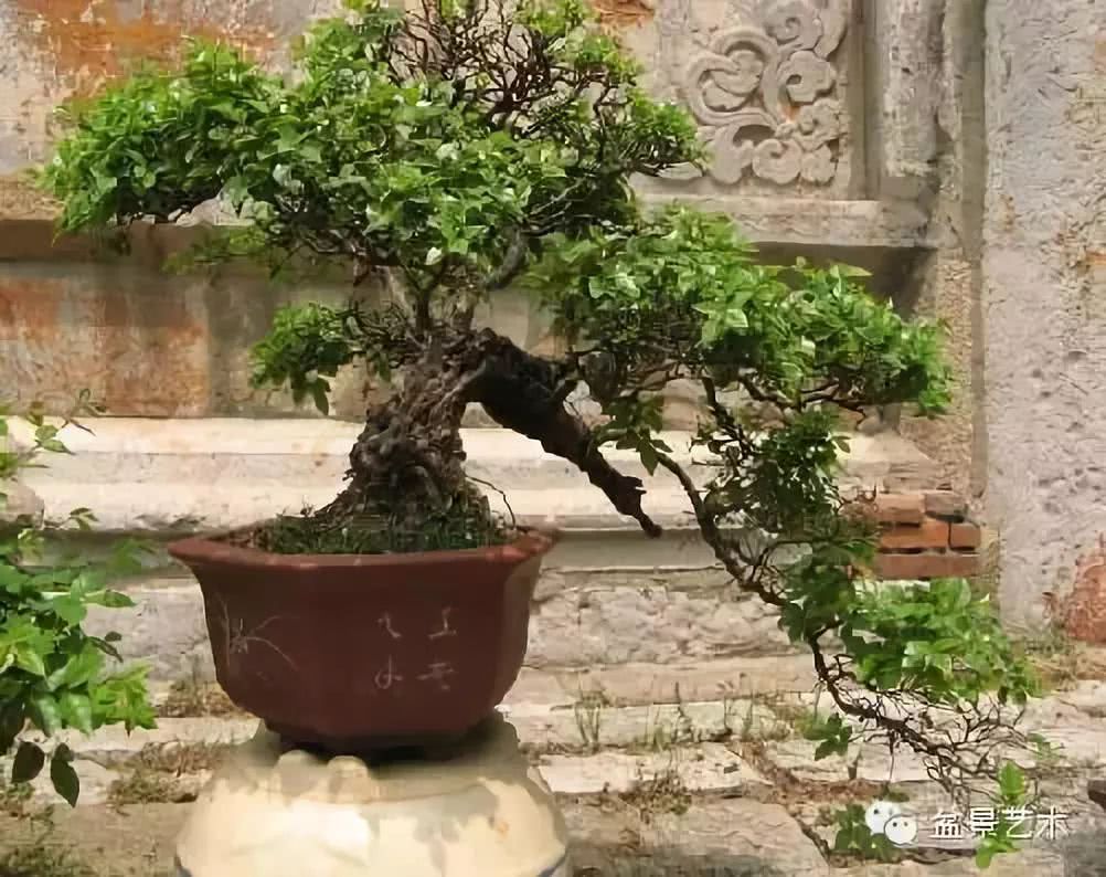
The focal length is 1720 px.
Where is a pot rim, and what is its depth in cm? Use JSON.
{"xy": [357, 561], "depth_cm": 179.4}
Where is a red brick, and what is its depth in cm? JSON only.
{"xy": [926, 566], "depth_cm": 322.8}
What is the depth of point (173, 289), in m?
3.14
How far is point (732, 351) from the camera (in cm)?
178.6
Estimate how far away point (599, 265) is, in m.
1.83
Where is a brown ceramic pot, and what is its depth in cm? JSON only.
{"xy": [369, 635], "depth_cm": 181.8}
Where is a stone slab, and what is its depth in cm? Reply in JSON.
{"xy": [650, 770], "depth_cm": 258.2}
